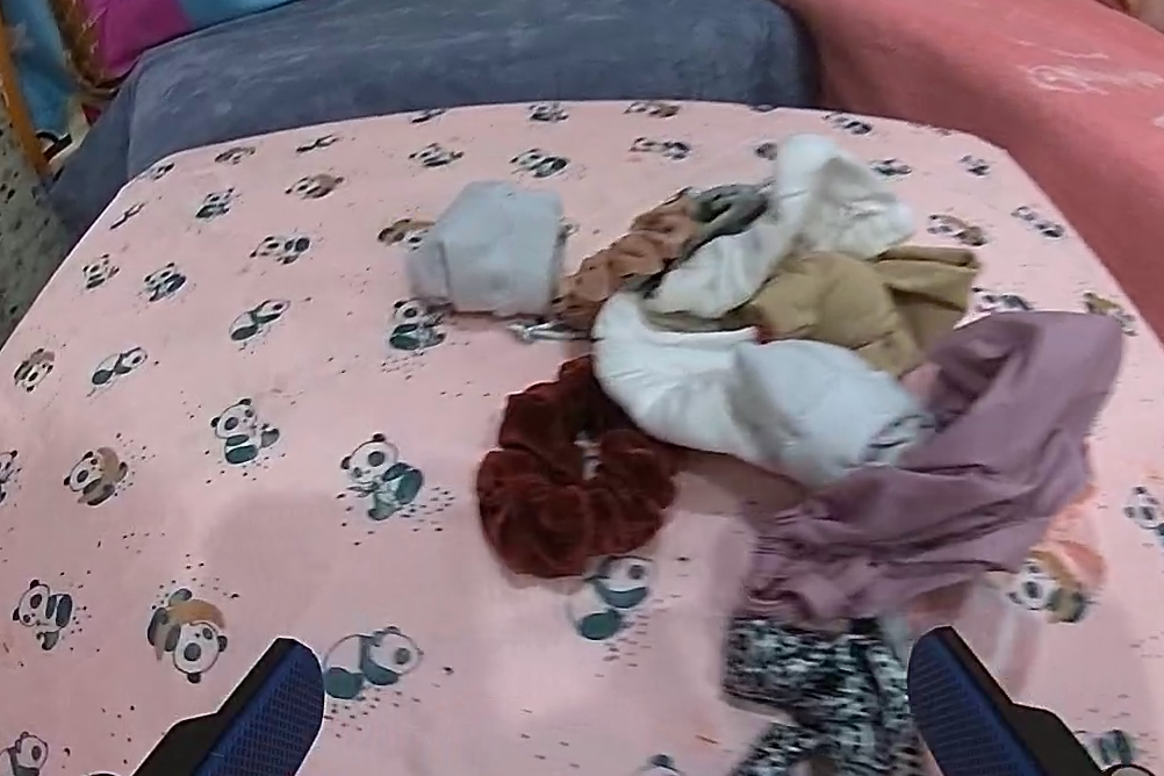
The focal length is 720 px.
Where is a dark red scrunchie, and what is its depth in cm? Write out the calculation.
Location: (567, 487)
Edges: (494, 555), (628, 421)
Span in pixels = sqrt((628 - 494)**2 + (555 - 421)**2) = 190 px
Real span ~ 6.0 cm
Depth = focal length * real span / span in pixels = 720 * 6.0 / 190 = 22.7 cm
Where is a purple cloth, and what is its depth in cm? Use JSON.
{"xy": [974, 452], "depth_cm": 16.4}
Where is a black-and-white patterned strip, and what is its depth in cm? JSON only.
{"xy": [823, 719], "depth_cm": 17.7}
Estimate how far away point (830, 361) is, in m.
0.20
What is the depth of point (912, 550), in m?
0.19
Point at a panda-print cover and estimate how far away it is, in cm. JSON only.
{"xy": [137, 394], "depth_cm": 27.7}
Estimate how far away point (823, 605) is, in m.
0.18
